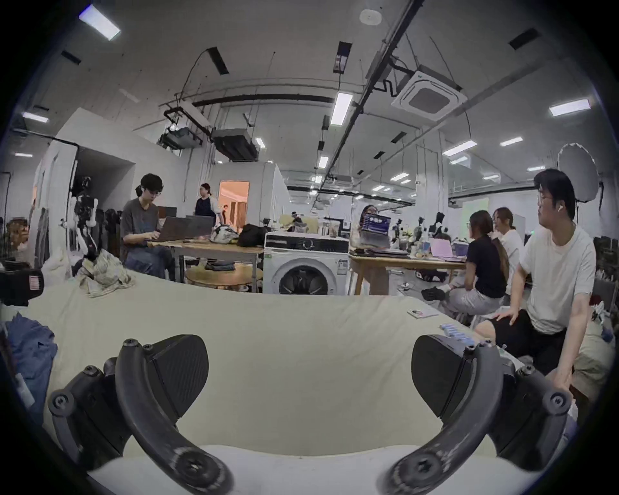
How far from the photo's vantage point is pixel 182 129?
3.675m

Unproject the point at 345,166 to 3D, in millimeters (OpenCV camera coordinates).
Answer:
(1698, -3814, 7993)

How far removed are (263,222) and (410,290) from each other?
8.739ft

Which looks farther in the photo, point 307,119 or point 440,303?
point 307,119

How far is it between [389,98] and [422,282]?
16.990 ft

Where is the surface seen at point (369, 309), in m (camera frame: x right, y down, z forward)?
(0.268, 0.273, 0.754)

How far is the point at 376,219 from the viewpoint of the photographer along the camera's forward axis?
1.901 m

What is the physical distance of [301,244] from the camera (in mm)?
1218

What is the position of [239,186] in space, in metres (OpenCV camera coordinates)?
(-2.437, -2.150, 5.903)

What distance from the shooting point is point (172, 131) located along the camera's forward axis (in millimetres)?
3575

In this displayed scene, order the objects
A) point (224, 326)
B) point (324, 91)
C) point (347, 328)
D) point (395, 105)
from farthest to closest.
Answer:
point (324, 91) > point (395, 105) > point (347, 328) > point (224, 326)

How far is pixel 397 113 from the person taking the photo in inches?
180.69

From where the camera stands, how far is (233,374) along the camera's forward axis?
317mm

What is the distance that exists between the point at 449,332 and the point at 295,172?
8.183 meters

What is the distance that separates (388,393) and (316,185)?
26.895 feet

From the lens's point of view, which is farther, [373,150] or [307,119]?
[373,150]

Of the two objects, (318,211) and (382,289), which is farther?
(318,211)

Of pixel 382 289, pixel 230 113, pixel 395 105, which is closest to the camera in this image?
pixel 382 289

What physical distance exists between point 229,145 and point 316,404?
5846 mm

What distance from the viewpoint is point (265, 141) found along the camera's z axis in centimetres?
696.6

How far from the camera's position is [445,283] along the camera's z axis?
10.312 ft

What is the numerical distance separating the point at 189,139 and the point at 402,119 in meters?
6.974

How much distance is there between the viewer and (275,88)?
12.106 feet
